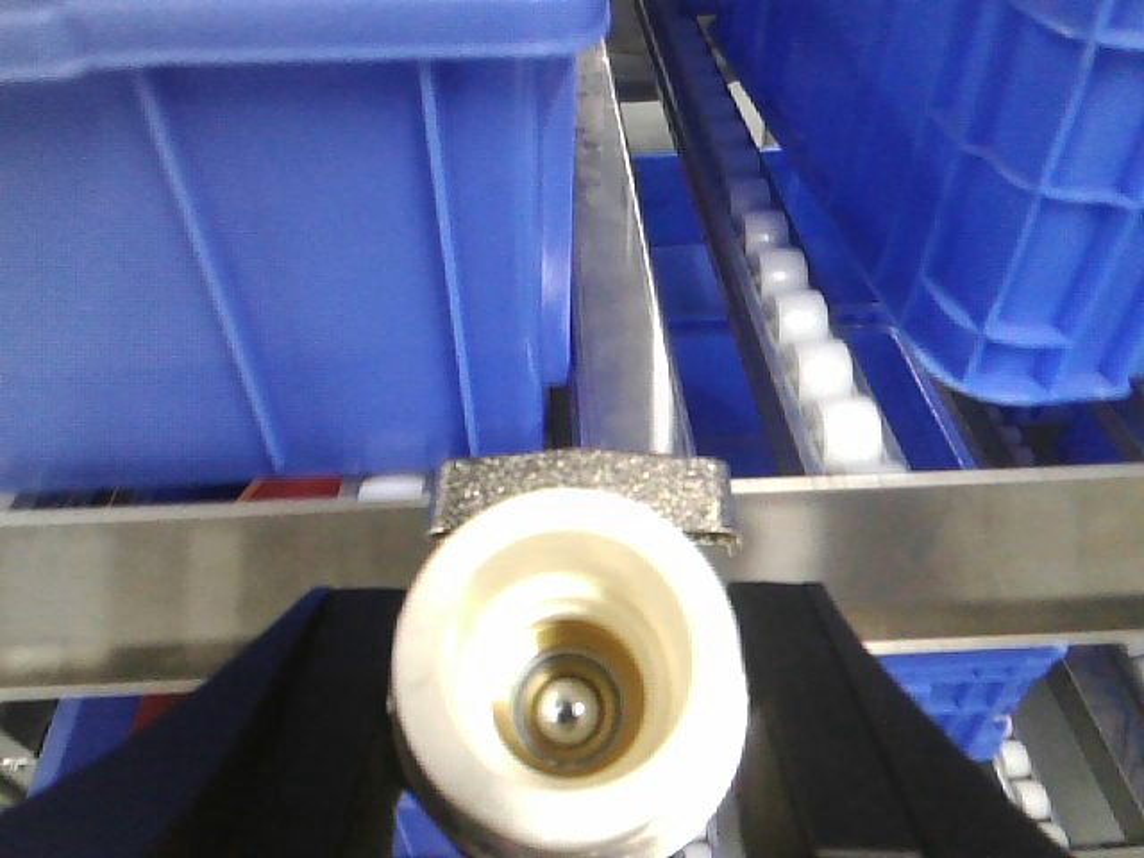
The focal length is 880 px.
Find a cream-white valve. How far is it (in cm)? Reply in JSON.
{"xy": [569, 537], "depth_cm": 9.4}
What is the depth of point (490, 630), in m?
0.092
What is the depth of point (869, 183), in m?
0.373
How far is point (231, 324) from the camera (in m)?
0.245
